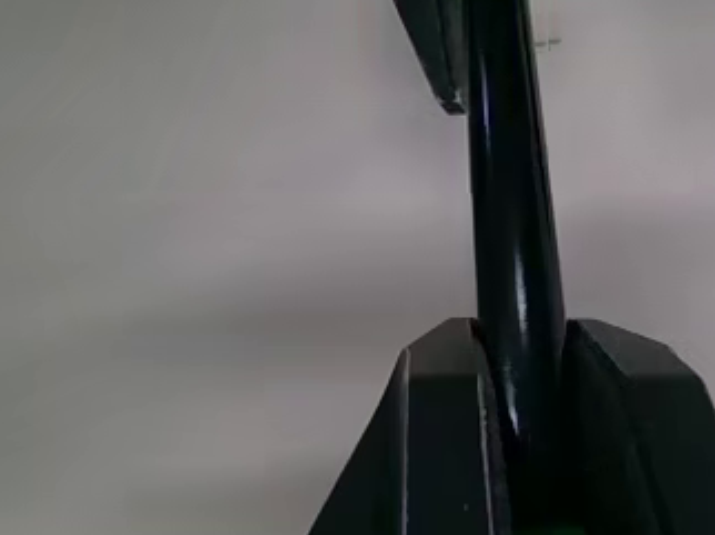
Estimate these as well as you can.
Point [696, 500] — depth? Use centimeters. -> 6.2 cm.
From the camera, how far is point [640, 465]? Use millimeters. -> 65 mm.
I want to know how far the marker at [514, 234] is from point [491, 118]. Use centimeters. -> 1.6 cm.
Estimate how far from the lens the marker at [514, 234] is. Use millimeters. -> 96 mm.
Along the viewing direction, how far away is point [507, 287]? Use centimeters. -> 9.3 cm.
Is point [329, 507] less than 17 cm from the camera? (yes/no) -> Yes.
